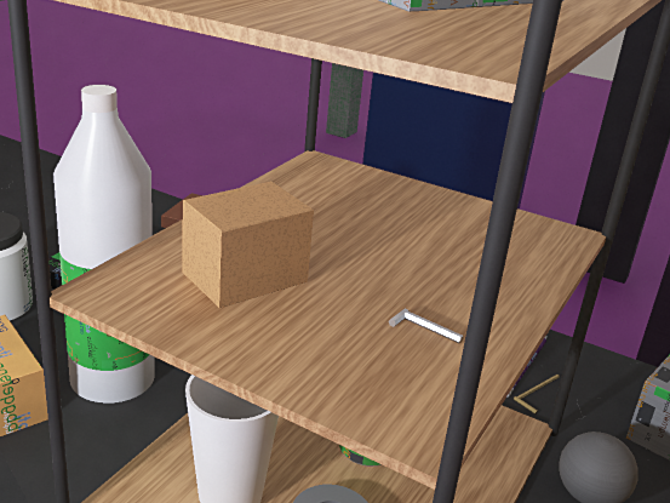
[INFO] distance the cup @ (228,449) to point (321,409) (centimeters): 17.8
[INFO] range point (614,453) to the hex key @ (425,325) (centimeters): 26.5
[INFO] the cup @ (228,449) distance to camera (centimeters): 62.7
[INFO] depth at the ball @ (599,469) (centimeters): 71.0
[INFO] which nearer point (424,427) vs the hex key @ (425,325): point (424,427)
